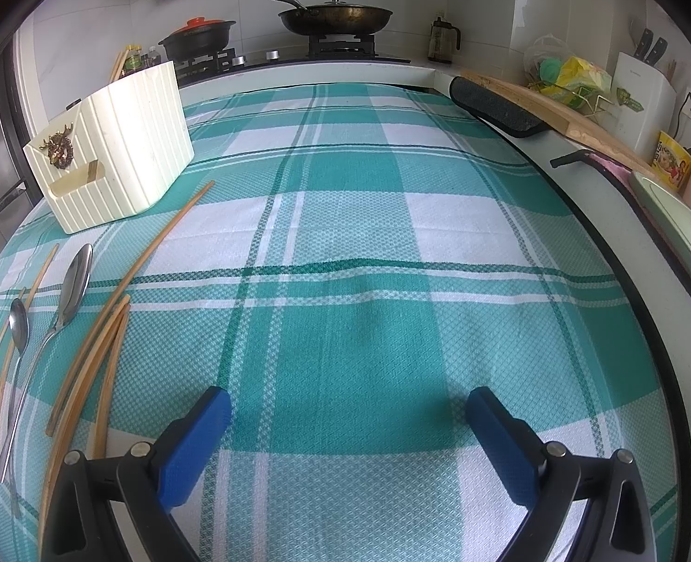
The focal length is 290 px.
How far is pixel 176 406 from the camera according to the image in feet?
0.337

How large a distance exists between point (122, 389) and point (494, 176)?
0.330 meters

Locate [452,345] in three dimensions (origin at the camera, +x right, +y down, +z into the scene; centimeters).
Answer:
(4.9, 2.9, 12.3)

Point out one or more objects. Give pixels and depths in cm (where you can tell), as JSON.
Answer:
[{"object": "ribbed cream plastic holder", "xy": [121, 155]}, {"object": "woven teal-and-white checked cloth", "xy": [353, 262], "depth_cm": 15.6}]

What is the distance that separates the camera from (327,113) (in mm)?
356

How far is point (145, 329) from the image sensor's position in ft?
0.422

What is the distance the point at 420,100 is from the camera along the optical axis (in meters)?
0.434

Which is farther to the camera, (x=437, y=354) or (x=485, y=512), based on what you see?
(x=437, y=354)

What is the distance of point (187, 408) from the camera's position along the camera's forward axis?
0.103 m

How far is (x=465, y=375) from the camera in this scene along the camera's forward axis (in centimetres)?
11.3

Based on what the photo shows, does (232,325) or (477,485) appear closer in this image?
(477,485)

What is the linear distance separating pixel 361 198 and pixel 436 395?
14.3 cm

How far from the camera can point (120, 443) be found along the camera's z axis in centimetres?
8.6

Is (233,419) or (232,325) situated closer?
(233,419)

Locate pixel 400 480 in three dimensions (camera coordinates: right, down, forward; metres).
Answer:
(0.020, 0.073, 0.085)

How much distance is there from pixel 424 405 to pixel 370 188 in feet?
0.527

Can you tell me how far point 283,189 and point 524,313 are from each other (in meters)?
0.186

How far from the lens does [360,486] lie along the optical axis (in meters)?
0.084
